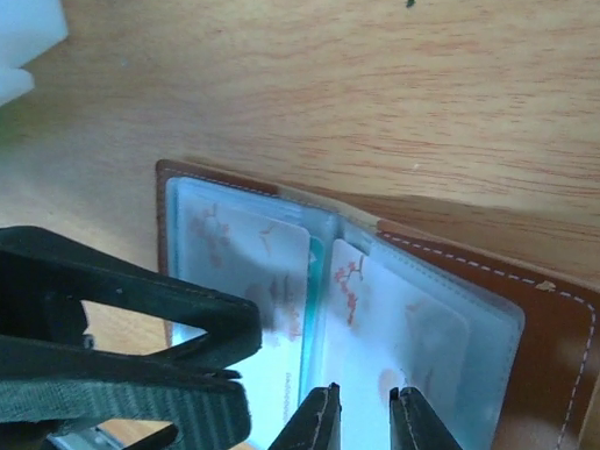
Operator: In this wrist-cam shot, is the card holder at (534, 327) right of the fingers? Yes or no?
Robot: yes
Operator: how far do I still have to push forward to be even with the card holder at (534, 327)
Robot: Around 0.013 m forward.
